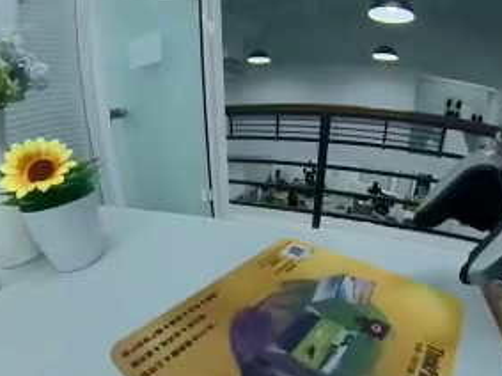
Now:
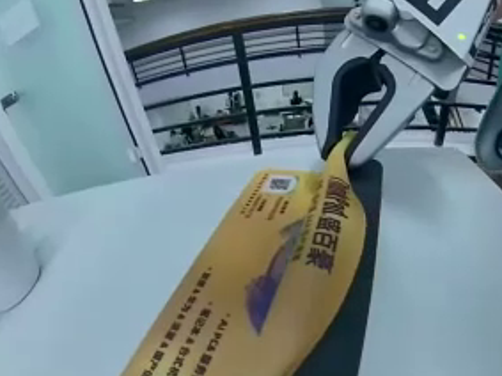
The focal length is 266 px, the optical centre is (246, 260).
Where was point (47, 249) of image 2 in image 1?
[111, 241]
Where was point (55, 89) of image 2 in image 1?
[159, 119]
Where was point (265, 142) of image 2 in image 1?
[326, 219]
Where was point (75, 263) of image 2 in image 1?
[128, 258]
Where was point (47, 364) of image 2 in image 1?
[81, 313]
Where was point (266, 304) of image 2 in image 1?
[246, 327]
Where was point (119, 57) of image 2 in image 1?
[220, 107]
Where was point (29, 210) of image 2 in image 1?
[108, 209]
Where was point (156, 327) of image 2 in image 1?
[166, 314]
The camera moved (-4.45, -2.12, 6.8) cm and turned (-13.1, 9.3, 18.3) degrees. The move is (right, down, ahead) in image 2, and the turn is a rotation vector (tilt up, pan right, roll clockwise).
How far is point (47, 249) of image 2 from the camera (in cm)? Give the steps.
Same point in image 1: (111, 241)
Lens distortion: too large to triangulate
Estimated depth ≈ 28.2 cm
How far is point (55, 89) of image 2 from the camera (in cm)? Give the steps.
Same point in image 1: (159, 119)
Lens distortion: too large to triangulate
Estimated depth ≈ 124.0 cm
